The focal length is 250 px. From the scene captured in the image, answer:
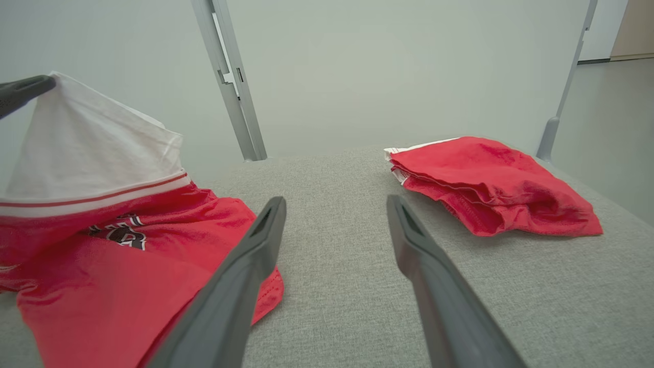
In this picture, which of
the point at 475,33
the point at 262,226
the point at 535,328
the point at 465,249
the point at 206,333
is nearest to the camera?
the point at 206,333

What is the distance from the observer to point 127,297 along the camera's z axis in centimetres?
19.8

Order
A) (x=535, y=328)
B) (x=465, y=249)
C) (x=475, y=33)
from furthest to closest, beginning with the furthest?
(x=475, y=33) → (x=465, y=249) → (x=535, y=328)

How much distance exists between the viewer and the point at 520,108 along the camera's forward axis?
30.00 inches

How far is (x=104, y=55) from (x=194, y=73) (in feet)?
0.746

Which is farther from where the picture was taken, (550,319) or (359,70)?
(359,70)

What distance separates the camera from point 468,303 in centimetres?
6.1

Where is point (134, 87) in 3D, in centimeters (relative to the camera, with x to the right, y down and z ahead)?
(-52.3, -26.3, 66.9)

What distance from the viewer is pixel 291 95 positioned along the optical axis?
27.50 inches

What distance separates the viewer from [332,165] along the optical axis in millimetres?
405

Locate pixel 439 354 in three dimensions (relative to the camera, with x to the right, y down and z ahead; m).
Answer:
(0.027, 0.041, 0.059)

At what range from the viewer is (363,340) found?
0.180m

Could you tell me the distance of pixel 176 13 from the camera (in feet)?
1.948

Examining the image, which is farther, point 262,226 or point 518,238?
point 518,238

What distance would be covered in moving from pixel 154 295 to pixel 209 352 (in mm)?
185

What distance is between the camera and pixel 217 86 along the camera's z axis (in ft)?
2.248

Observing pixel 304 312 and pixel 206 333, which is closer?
pixel 206 333

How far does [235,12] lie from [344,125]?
39.5cm

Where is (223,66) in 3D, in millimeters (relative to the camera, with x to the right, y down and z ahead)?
(-272, -310, 662)

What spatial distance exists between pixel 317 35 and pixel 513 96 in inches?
23.97

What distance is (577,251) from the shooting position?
0.219 meters

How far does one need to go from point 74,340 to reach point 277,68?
64.3 cm

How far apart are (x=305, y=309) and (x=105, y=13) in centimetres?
82.3
